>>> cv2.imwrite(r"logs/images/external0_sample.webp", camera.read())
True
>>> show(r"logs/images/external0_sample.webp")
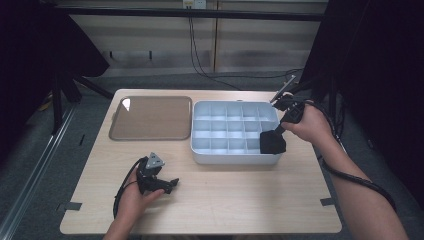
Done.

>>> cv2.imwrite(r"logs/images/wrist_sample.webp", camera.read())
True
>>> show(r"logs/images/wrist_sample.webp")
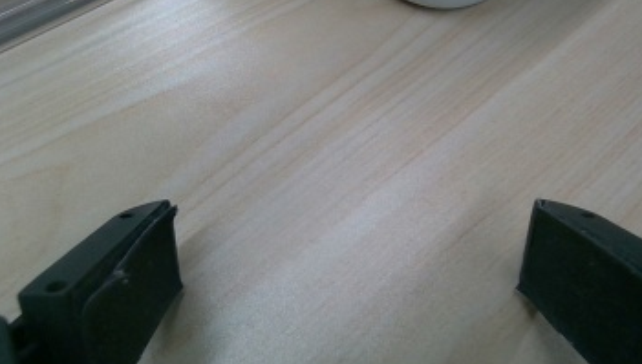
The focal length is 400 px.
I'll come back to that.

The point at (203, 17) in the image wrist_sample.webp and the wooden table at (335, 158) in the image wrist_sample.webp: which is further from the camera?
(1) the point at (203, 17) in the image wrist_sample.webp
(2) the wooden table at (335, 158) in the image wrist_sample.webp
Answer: 1
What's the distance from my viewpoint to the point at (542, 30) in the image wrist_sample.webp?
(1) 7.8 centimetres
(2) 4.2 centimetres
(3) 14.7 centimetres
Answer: 3
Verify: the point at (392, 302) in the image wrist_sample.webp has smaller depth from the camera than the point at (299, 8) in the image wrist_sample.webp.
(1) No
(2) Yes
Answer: 2
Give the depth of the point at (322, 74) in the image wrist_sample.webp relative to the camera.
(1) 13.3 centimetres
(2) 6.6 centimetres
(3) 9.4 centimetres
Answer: 1
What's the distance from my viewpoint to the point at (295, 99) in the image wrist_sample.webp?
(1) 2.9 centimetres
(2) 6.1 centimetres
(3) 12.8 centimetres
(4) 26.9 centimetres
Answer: 3
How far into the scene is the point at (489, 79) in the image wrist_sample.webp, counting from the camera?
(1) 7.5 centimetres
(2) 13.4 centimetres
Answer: 2
